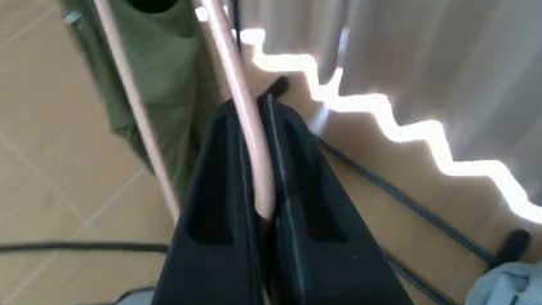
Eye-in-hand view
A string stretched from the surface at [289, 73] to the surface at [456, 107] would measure 458 millimeters.
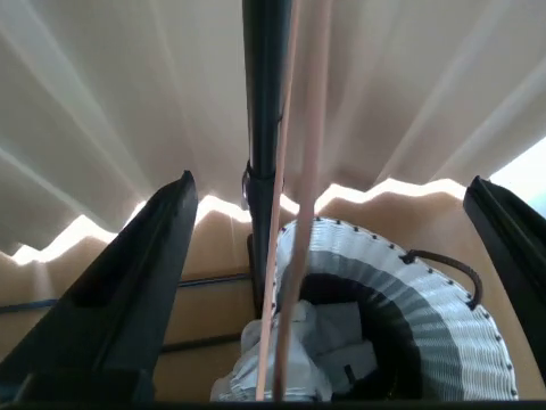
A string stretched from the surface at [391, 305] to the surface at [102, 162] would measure 670 millimeters.
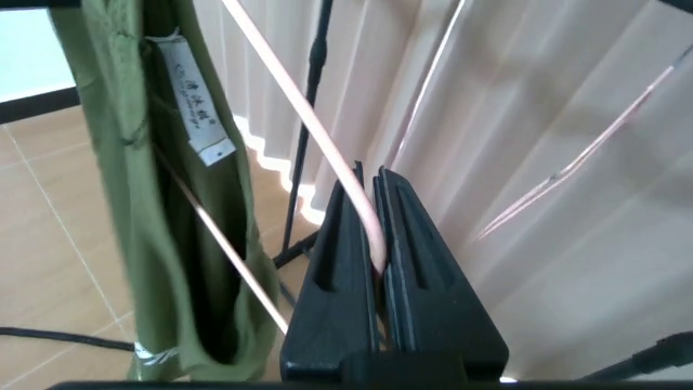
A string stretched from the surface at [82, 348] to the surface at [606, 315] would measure 1378 millimeters.
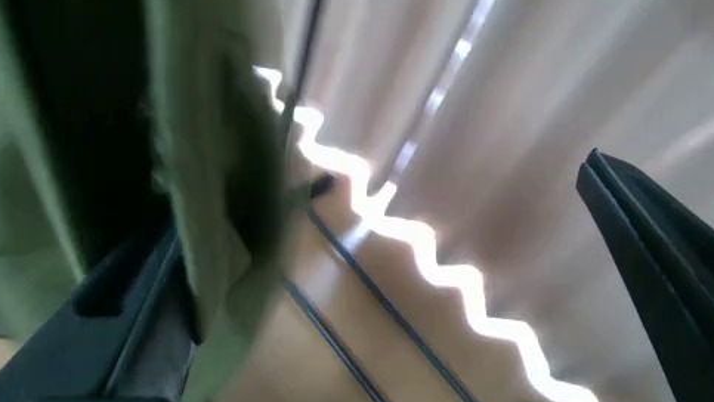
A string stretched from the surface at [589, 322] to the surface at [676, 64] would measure 612 millimeters.
